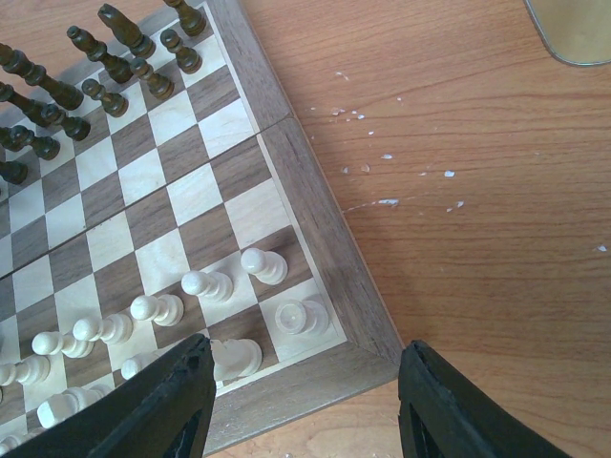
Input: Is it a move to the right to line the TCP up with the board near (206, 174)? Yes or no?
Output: no
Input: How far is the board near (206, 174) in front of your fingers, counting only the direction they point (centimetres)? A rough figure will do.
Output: 13 centimetres.
